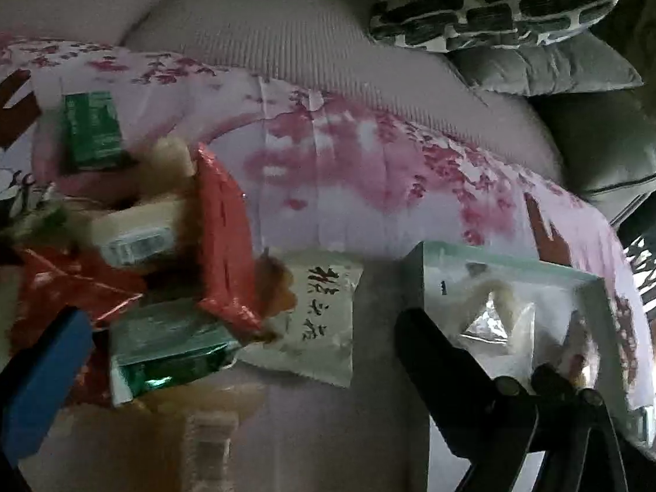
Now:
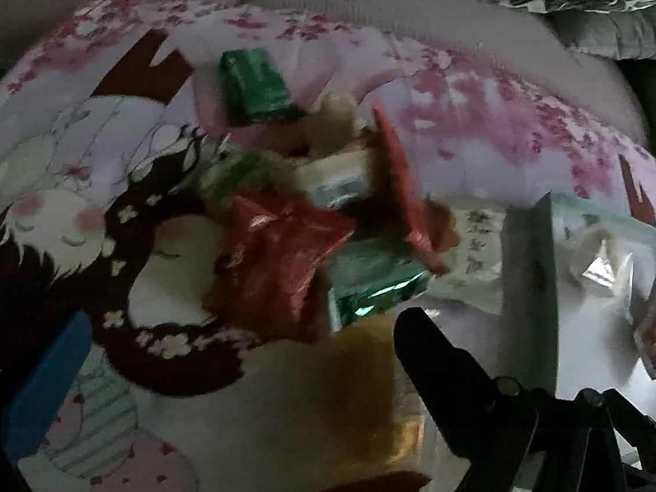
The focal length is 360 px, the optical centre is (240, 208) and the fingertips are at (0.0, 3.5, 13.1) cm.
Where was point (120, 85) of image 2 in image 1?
out of view
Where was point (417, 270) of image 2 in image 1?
[222, 338]
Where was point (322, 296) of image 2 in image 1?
[109, 362]
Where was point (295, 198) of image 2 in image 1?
[89, 254]
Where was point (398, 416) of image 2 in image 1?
out of view
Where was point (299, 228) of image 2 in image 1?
[84, 287]
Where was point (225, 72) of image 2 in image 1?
[65, 116]
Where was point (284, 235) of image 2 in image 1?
[64, 293]
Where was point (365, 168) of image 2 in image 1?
[173, 222]
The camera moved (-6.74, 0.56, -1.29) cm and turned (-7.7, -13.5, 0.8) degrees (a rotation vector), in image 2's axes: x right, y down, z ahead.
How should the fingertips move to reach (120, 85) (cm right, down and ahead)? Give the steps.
Match in image 1: out of view, so can't triangulate
Estimated depth ~ 30.0 cm
Right of the camera ~ -10.9 cm
Down from the camera ~ -11.1 cm
From the fingertips = (right, down, depth) - fingertips = (-10.9, -11.1, 30.0) - (0.0, 3.5, 13.1) = (-10.9, -14.6, 16.9) cm
Would the fingertips close on that exact spot? no
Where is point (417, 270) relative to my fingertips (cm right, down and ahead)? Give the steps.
Match in image 1: (222, 338)
Lens distortion: too large to triangulate
Estimated depth ~ 18.2 cm
Right of the camera ~ 9.9 cm
Down from the camera ~ 3.5 cm
From the fingertips = (right, down, depth) - fingertips = (9.9, 3.5, 18.2) - (0.0, 3.5, 13.1) = (9.9, 0.0, 5.1) cm
Would the fingertips close on that exact spot? no
